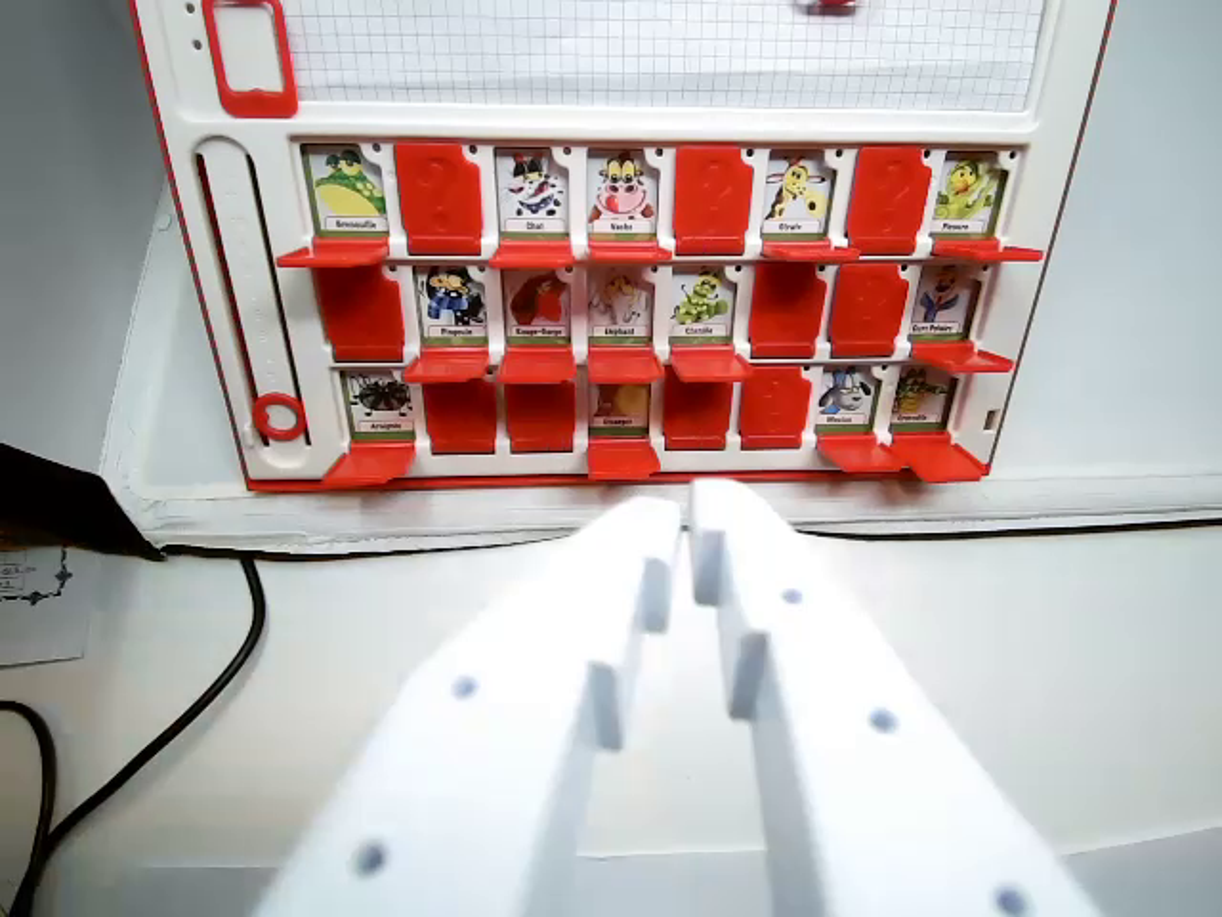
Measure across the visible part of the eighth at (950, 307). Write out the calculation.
Actual size ≈ 2.3 cm
Edge pixels: (916, 302), (970, 311)
Size in pixels = sqrt((970 - 916)^2 + (311 - 302)^2) = 55 px
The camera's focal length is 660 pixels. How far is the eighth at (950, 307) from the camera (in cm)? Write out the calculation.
Depth = focal length * actual size / size in pixels = 660 * 2.3 / 55 = 27.6 cm
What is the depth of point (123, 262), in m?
0.296
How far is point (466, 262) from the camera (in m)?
0.237
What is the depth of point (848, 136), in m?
0.226
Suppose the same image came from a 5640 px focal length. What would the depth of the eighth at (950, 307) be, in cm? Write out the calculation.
Depth = focal length * actual size / size in pixels = 5640 * 2.3 / 55 = 235.9 cm
